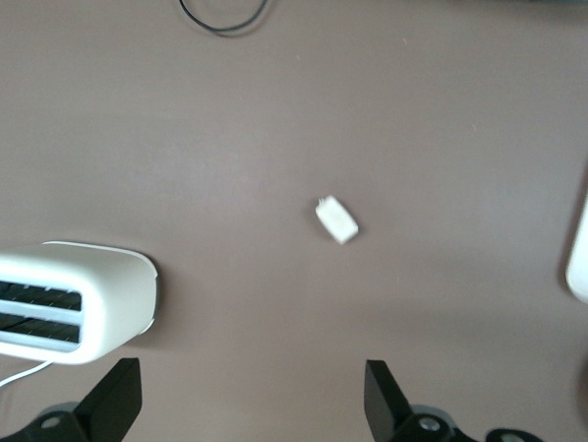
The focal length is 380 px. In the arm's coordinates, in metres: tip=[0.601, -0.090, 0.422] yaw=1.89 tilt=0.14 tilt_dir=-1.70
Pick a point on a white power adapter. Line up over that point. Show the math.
White power adapter: pixel (337, 220)
Where the gripper would land: (305, 270)
Gap right in the image: about 0.049 m
Gap up in the image: about 0.077 m
Image right, in the arm's axes = (cos(yaw), sin(yaw)) = (cos(1.89), sin(1.89)) = (-0.314, 0.949)
Image up, in the arm's axes = (-sin(yaw), cos(yaw)) = (-0.949, -0.314)
Move = gap right * image right + gap up * image up = 0.049 * (-0.314, 0.949) + 0.077 * (-0.949, -0.314) = (-0.088, 0.022) m
Goal = tip + move = (0.601, -0.090) + (-0.088, 0.022) = (0.513, -0.068) m
Distance to move = sqrt((-0.088)^2 + 0.022^2) = 0.091 m
Lined up to begin with (within 0.02 m)? 0.091 >= 0.02, so no
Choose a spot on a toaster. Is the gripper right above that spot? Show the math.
Toaster: pixel (57, 303)
Where the gripper would land: (305, 270)
Gap right in the image: about -0.319 m
Gap up in the image: about -0.028 m
Image right, in the arm's axes = (cos(yaw), sin(yaw)) = (cos(1.89), sin(1.89)) = (-0.314, 0.949)
Image up, in the arm's axes = (-sin(yaw), cos(yaw)) = (-0.949, -0.314)
Move = gap right * image right + gap up * image up = -0.319 * (-0.314, 0.949) + (-0.028) * (-0.949, -0.314) = (0.127, -0.294) m
Goal = tip + move = (0.601, -0.090) + (0.127, -0.294) = (0.728, -0.384) m
Distance to move = sqrt(0.127^2 + (-0.294)^2) = 0.320 m
Lined up (within 0.02 m)? 0.320 >= 0.02, so no
